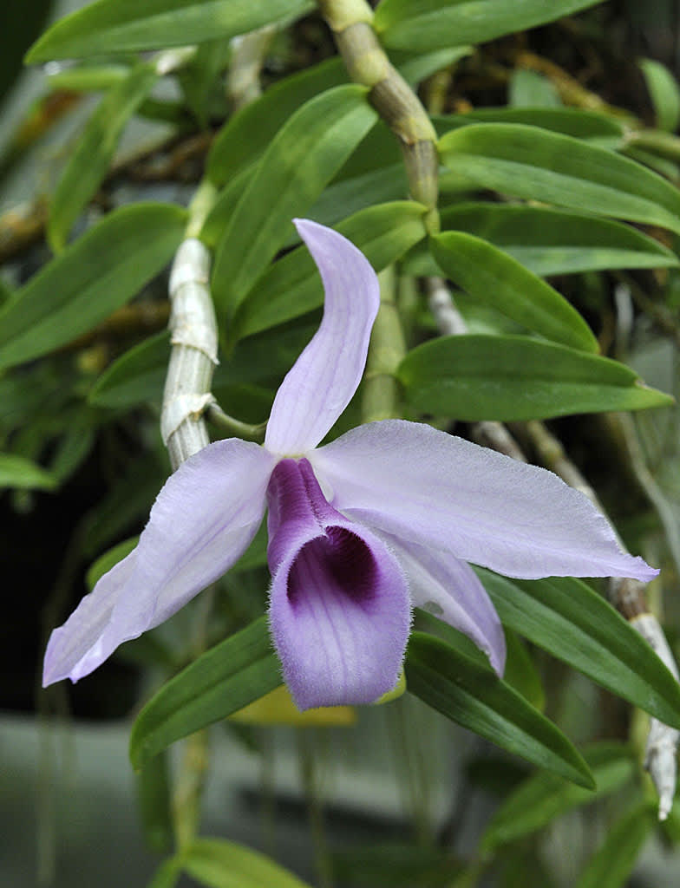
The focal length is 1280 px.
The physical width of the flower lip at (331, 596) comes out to 1.9 centimeters.
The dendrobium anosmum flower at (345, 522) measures 7.6 centimeters across.
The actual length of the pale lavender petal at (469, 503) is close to 5.0 centimeters.
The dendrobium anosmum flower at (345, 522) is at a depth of 17.9 centimeters.
